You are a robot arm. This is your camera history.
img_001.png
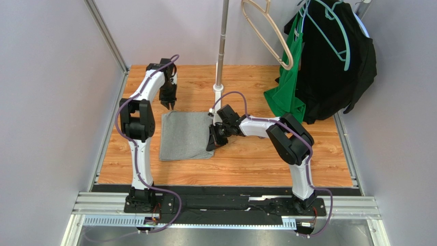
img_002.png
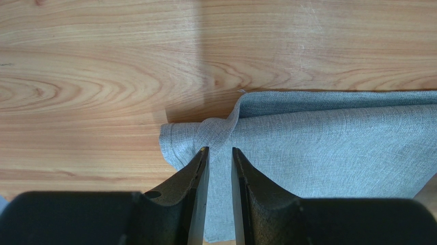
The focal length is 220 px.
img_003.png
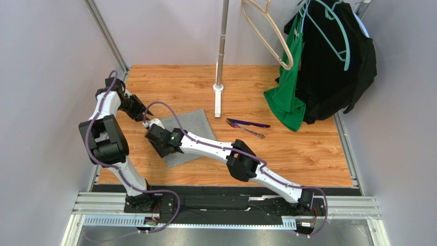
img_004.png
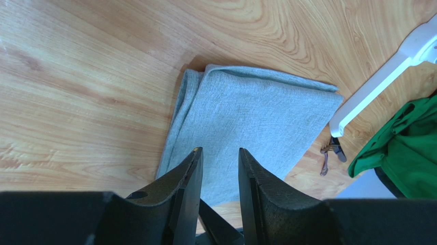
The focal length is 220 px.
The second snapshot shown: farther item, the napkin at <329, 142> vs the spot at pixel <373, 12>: The napkin at <329, 142>
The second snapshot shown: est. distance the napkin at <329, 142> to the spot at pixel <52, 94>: 242mm
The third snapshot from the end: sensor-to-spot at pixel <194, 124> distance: 190mm
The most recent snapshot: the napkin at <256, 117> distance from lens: 278mm
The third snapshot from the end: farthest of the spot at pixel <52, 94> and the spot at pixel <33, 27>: The spot at pixel <52, 94>
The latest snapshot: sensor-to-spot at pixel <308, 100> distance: 293mm
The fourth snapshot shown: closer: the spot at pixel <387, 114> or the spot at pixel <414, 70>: The spot at pixel <414, 70>
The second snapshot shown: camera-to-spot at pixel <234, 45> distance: 155mm
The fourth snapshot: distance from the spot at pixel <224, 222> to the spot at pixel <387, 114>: 499mm
